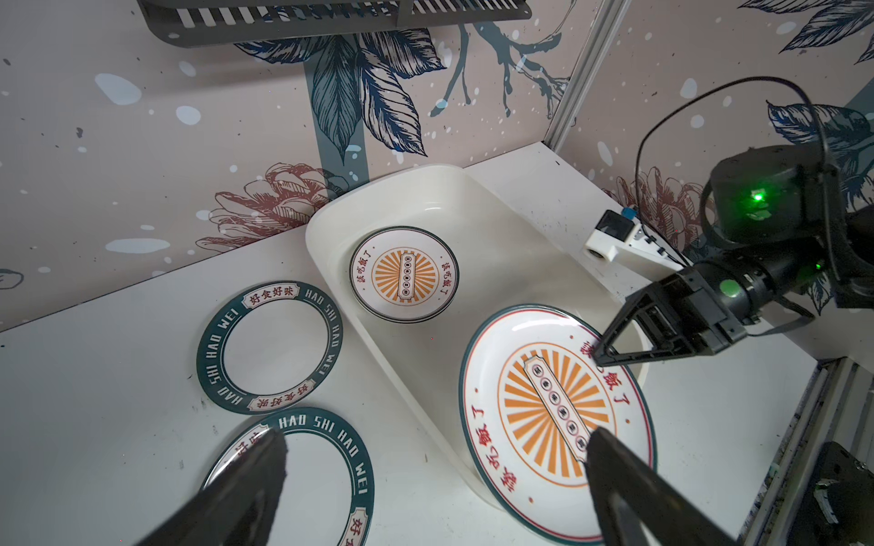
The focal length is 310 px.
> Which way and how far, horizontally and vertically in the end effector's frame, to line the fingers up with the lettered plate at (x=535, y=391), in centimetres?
9.4 cm right; 13.2 cm down
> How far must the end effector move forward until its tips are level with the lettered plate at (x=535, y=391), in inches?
5.5 in
